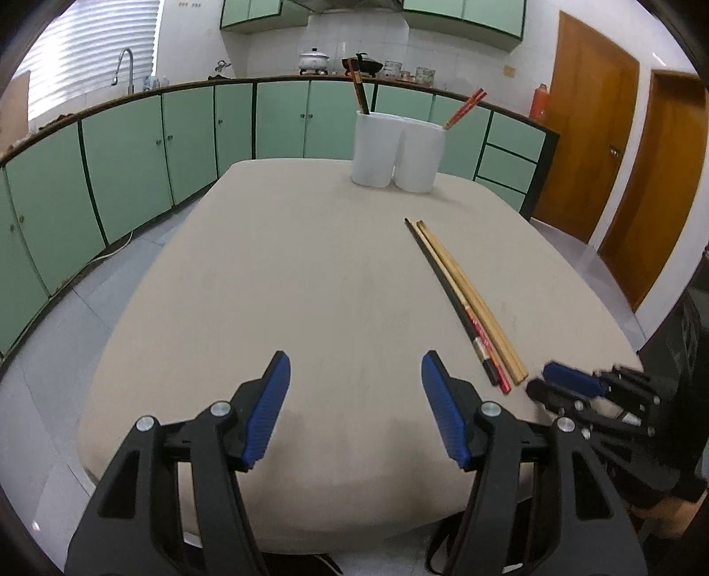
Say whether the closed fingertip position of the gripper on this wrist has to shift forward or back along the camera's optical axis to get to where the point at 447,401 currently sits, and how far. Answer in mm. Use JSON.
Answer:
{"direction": "back", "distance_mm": 48}

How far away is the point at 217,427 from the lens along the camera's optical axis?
0.065m

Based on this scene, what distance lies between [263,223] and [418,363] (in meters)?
0.237

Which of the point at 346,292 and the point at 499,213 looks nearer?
the point at 346,292

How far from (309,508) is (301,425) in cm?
5.0

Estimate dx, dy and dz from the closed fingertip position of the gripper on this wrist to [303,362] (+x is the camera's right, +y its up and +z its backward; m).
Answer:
(-0.035, -0.013, -0.044)

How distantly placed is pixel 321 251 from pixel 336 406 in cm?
16.4

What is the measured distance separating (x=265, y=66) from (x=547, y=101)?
2448mm

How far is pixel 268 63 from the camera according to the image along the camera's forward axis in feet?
5.929

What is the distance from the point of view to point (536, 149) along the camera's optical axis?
4.166 ft

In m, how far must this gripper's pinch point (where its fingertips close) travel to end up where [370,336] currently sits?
0.068

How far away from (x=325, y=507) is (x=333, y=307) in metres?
0.146

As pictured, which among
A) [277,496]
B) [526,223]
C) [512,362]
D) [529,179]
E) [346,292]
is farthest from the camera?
[529,179]

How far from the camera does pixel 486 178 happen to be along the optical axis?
1521 mm

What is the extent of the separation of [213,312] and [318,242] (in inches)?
5.33

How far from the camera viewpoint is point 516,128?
48.94 inches

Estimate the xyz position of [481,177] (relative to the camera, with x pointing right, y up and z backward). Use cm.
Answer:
(80.6, 72.9, -153.4)

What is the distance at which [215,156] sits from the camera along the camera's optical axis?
1.507m

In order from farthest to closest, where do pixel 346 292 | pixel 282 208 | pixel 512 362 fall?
1. pixel 282 208
2. pixel 346 292
3. pixel 512 362

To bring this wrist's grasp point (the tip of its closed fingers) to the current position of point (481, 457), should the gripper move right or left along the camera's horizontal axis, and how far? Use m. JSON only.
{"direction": "right", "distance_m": 0.035}

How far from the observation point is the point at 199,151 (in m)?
1.346

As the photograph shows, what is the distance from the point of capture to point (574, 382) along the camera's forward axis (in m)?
0.149

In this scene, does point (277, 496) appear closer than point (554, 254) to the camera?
Yes

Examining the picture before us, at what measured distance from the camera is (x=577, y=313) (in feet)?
0.815

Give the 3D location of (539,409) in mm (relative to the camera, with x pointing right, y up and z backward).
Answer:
(138, -90, -156)

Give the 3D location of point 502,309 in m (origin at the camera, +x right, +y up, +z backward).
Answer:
(0.142, -0.018, -0.238)

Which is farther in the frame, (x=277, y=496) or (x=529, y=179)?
(x=529, y=179)
